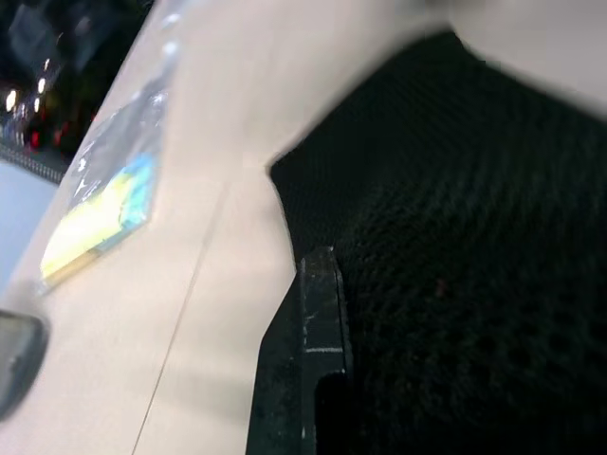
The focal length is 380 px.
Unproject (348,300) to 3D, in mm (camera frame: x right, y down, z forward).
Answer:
(8, 15, 74)

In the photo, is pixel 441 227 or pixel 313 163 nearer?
pixel 441 227

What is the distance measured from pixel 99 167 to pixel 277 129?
276 mm

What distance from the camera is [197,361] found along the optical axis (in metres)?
0.17

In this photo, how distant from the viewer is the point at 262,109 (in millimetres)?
244

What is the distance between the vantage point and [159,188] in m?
0.29

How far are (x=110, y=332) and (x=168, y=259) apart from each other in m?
0.06

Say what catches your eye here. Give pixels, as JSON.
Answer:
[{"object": "black fabric", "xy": [475, 265]}]

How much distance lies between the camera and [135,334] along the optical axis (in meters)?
0.21

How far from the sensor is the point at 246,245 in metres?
0.19

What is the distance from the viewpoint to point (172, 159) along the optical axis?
0.30m

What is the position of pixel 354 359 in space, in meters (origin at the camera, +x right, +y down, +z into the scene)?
(0.008, 0.023, 0.064)

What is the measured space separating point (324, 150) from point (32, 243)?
0.45 metres

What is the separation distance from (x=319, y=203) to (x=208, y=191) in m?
0.12

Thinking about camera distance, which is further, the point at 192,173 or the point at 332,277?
the point at 192,173

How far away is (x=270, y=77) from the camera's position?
10.16 inches

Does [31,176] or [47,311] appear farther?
[31,176]

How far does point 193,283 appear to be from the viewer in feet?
0.66
